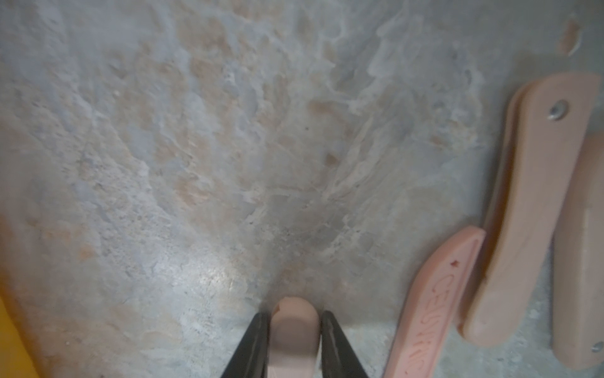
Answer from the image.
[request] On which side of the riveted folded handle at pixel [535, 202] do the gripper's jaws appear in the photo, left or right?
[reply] left
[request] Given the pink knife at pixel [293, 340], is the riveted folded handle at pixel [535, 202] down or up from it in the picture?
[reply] up
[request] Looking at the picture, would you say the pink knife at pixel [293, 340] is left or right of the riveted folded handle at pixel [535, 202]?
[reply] left
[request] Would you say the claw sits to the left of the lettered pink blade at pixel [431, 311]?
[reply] yes
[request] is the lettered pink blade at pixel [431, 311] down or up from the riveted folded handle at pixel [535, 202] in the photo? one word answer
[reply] down
